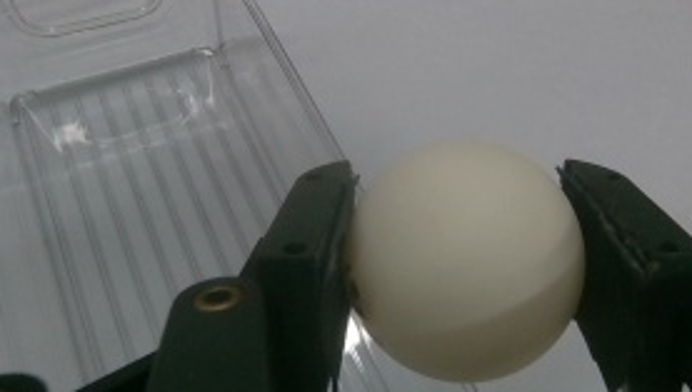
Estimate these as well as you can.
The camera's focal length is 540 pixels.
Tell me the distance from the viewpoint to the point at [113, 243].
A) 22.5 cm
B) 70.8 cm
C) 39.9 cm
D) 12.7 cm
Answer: A
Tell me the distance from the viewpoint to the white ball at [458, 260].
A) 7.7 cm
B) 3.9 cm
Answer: A
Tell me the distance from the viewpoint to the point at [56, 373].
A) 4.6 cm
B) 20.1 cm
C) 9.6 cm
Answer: B
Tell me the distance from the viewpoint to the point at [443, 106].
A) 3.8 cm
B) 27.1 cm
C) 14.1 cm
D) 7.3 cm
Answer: B
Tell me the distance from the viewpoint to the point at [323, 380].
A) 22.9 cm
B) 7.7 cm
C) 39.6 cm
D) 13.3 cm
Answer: B
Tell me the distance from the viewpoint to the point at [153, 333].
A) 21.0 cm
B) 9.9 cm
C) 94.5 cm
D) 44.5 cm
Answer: A
